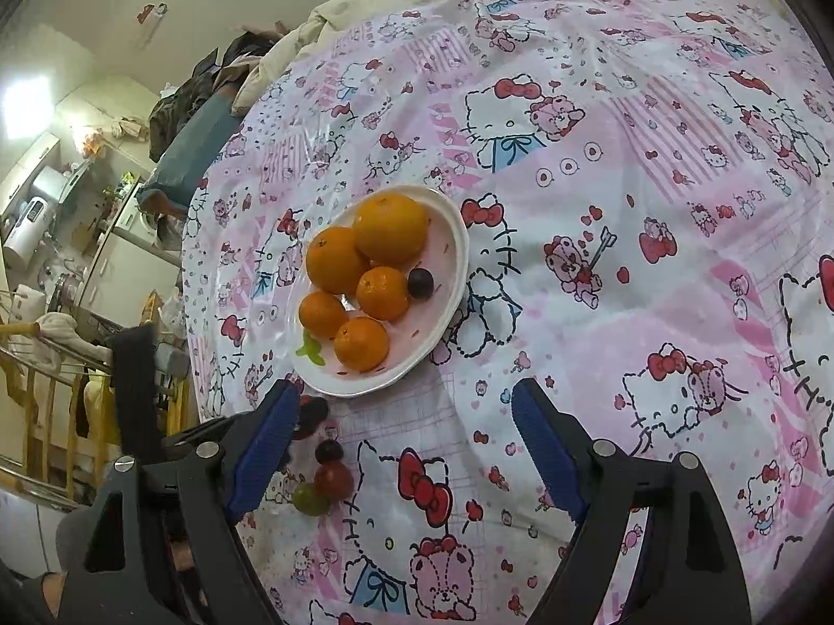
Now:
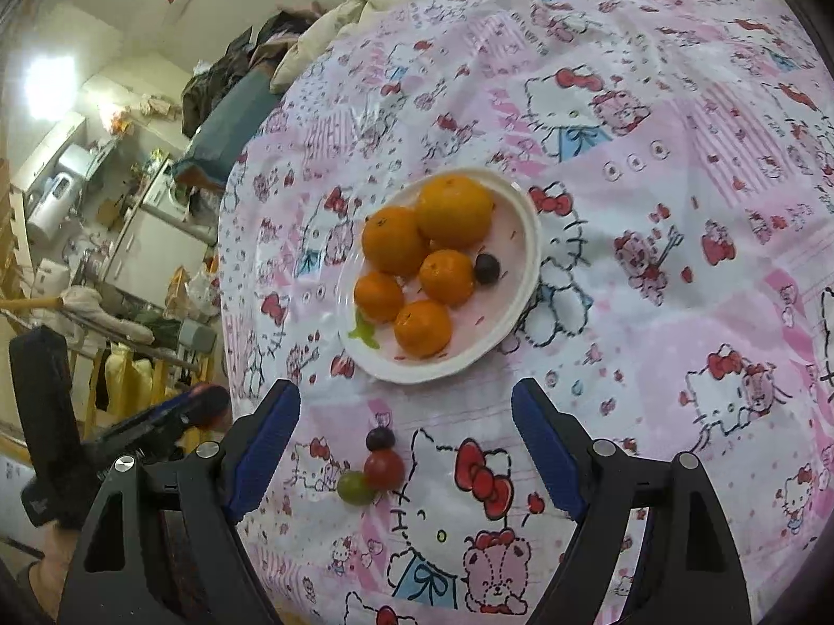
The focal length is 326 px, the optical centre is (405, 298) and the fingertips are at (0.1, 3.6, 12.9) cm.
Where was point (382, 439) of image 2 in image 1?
[331, 451]
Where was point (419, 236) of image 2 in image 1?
[357, 255]
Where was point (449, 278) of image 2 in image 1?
[382, 294]
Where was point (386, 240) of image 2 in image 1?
[327, 260]
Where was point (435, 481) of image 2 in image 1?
[381, 490]
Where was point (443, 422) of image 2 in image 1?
[384, 433]
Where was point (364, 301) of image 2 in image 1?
[308, 320]
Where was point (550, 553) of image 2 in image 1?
[491, 559]
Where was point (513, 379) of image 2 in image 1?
[445, 389]
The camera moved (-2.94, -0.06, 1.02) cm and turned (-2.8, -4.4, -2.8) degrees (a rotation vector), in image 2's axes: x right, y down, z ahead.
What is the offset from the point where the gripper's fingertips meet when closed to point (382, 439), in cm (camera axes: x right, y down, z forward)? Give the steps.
In image 1: (331, 451)
Lens distortion: too large to triangulate
Depth by eye ≈ 23.3 cm
Right of the camera ≈ -1.8 cm
Down from the camera ≈ 10.8 cm
From the fingertips = (right, down, depth) - fingertips = (-1.8, 10.8, 23.3) - (0.1, 3.6, 12.9) = (-1.9, 7.2, 10.4) cm
Between the fingers? no
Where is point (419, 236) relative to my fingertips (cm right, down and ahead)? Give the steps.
In image 1: (357, 255)
Lens distortion: small
Without the rotation = (357, 255) rotated by (2.8, 4.4, 2.8) degrees = (385, 237)
Parallax in x = 385 - 419 = -34 px
Pixels from centre = 385 - 405 = -20 px
Depth = (focal length · move right - pixels from centre · move ahead) / parallax = (326 · (-2.94) - (-20) · 1.02) / (-34) = (-958.44 - (-20.4)) / (-34) = -938.04 / (-34) = 27.6 cm
Right of the camera = (x - centre x) · depth / focal length = (419 - 405) · 27.6 / 326 = 1.2 cm
Down from the camera = (y - centre y) · depth / focal length = (236 - 298) · 27.6 / 326 = -5.2 cm
From the fingertips = (right, down, depth) - fingertips = (1.2, -5.2, 27.6) - (0.1, 3.6, 12.9) = (1.1, -8.8, 14.7) cm
Between the fingers? no
